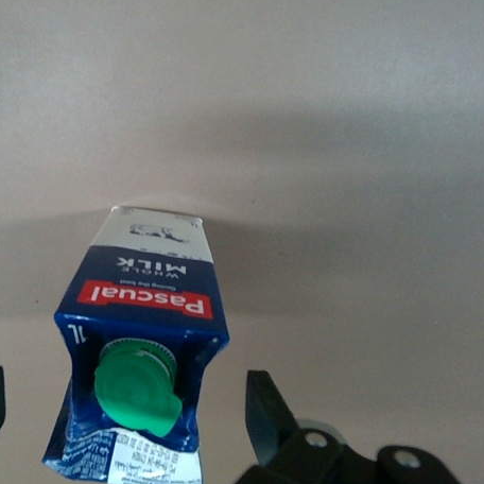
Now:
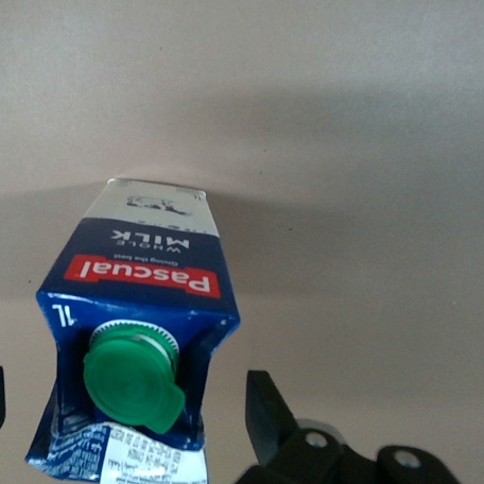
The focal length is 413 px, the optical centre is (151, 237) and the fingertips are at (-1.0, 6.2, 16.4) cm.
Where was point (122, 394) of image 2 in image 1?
[128, 402]
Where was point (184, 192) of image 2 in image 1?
[182, 220]
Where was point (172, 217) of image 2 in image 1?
[171, 244]
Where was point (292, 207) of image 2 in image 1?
[284, 232]
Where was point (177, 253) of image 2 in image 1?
[175, 278]
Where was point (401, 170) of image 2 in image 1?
[391, 194]
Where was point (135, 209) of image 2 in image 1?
[137, 237]
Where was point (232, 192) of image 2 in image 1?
[227, 218]
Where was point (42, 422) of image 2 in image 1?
[57, 427]
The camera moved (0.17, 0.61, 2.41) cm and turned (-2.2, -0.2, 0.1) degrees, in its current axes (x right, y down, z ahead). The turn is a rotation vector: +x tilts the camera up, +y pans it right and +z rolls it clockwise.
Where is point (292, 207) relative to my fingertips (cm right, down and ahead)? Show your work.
In image 1: (284, 232)
Lens distortion: small
With the camera's turn undone = (284, 232) rotated by (2.2, 0.2, -0.1) degrees = (286, 216)
Shift in y = 216 - 207 = 9 px, too small to triangulate
Estimated depth ≈ 31.6 cm
Right of the camera = (x - centre x) * depth / focal length = (292 - 151) * 31.6 / 413 = 10.8 cm
Down from the camera = (y - centre y) * depth / focal length = (207 - 237) * 31.6 / 413 = -2.3 cm
Offset = (right, down, depth) - fingertips = (10.8, -2.3, 31.6) - (-1.0, 6.2, 16.4) = (11.8, -8.5, 15.2) cm
Is that point where the fingertips would close? no
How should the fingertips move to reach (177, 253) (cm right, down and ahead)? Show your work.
In image 1: (175, 278)
Lens distortion: small
With the camera's turn undone = (175, 278) rotated by (2.2, 0.2, -0.1) degrees = (176, 262)
Shift in y = 262 - 253 = 9 px, too small to triangulate
Estimated depth ≈ 17.1 cm
Right of the camera = (x - centre x) * depth / focal length = (177 - 151) * 17.1 / 413 = 1.1 cm
Down from the camera = (y - centre y) * depth / focal length = (253 - 237) * 17.1 / 413 = 0.7 cm
Offset = (right, down, depth) - fingertips = (1.1, 0.7, 17.1) - (-1.0, 6.2, 16.4) = (2.1, -5.5, 0.7) cm
Is that point where the fingertips would close? no
